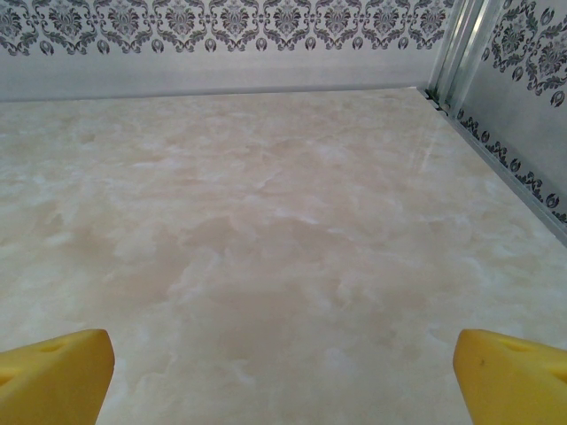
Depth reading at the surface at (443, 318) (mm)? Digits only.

207

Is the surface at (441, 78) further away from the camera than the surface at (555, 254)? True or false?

true

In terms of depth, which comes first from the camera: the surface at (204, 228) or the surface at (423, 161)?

surface at (204, 228)

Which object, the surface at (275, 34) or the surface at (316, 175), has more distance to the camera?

surface at (275, 34)

